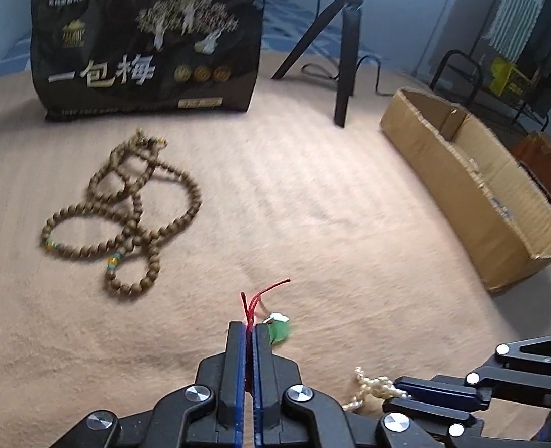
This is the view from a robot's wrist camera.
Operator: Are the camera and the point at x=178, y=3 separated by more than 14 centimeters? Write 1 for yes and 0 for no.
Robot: 1
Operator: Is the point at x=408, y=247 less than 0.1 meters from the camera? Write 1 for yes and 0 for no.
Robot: 0
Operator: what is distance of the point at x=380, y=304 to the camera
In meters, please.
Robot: approximately 0.207 meters
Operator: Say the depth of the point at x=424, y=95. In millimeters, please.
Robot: approximately 364 millimeters
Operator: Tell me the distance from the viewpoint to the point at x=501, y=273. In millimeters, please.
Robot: approximately 229 millimeters
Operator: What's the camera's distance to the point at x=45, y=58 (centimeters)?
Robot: approximately 21.1 centimeters
